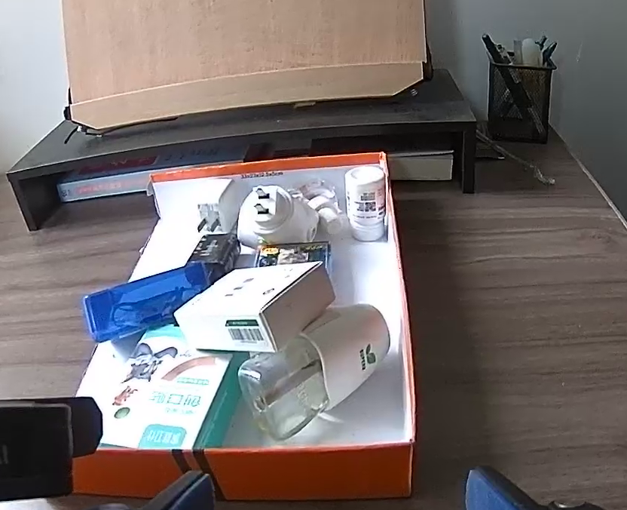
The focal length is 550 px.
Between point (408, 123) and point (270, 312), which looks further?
point (408, 123)

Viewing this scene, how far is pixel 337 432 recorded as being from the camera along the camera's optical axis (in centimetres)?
31.1

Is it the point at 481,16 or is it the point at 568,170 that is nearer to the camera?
the point at 568,170

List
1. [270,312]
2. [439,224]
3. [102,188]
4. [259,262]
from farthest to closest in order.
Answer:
[102,188] > [439,224] > [259,262] > [270,312]

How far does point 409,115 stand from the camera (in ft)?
1.719

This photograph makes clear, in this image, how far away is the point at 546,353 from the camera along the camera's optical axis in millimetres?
350

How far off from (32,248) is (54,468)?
527 mm

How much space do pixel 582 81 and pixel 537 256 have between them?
374 mm

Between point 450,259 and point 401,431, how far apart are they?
0.611 feet

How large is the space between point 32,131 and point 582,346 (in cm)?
78.0

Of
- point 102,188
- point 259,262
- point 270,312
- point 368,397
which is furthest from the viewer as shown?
point 102,188

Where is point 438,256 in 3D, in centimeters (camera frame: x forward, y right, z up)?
(45.6, 10.3, 0.0)

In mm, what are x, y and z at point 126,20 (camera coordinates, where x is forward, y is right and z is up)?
(558, -205, 263)

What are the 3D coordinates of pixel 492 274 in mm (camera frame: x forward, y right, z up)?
(429, 141, -13)

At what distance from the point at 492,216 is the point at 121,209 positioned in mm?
392

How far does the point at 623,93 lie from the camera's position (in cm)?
67.0

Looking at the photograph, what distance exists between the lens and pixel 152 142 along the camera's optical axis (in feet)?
1.802

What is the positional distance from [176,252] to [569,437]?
0.363 m

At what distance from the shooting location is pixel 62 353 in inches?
16.04

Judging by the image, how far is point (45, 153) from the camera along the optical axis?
581 mm

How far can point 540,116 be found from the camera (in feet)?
2.046

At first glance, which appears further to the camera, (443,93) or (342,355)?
(443,93)

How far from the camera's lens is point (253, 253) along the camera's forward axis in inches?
18.94
